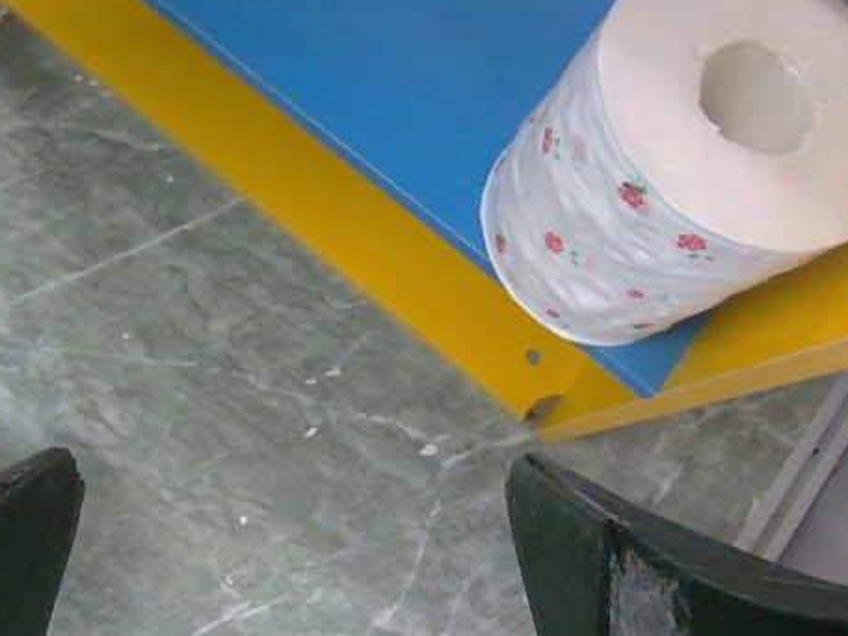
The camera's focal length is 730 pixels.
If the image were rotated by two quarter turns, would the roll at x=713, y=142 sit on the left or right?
left
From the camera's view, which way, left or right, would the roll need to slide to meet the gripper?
left
